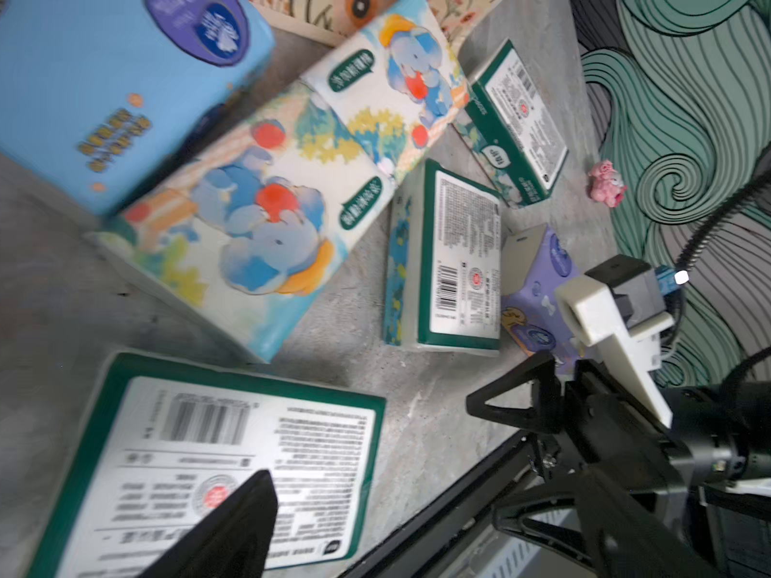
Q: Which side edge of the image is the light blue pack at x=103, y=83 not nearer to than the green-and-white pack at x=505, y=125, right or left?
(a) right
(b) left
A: (a)
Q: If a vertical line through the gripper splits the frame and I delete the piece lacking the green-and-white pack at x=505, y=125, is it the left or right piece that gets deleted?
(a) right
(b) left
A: (b)
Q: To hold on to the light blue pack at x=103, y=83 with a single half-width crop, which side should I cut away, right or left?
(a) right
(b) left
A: (a)
